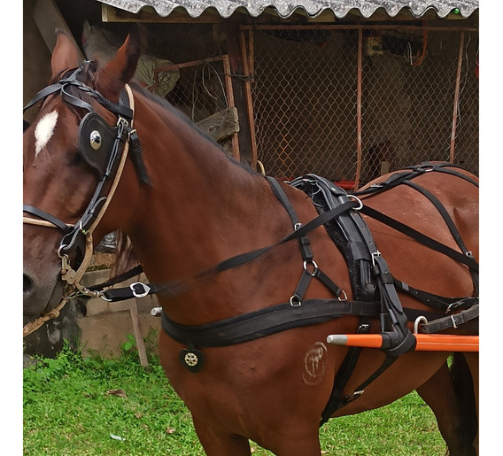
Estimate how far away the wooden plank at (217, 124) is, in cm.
538.3
